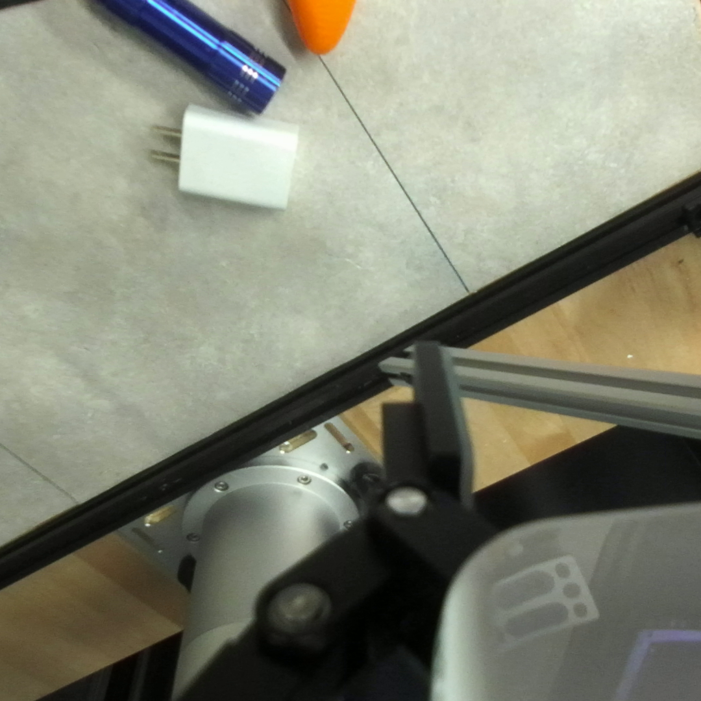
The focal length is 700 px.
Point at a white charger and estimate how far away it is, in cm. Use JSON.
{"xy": [233, 159], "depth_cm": 32.4}
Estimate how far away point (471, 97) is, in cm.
34.2
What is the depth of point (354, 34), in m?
0.322
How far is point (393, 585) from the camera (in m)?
0.102
